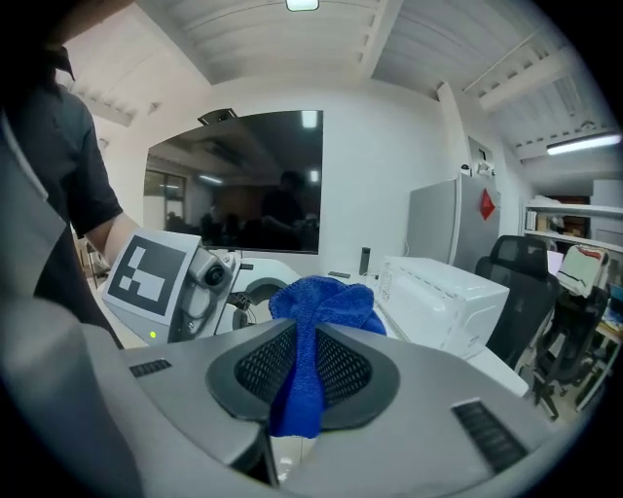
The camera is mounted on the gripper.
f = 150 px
### How much more remote from the camera is pixel [234, 200] than pixel [236, 302]? Report lengths in cm. Round it. Number only.
52

### Depth of the cloth at [318, 310] from the viewer? Report lengths in cm. Round it. Number only.
11

### For this photo, is pixel [383, 169] or pixel [308, 152] closer to the camera?
pixel [308, 152]

### How much distance separates the camera from pixel [413, 193]? Report lengths in cm. Round it. Number only.
105

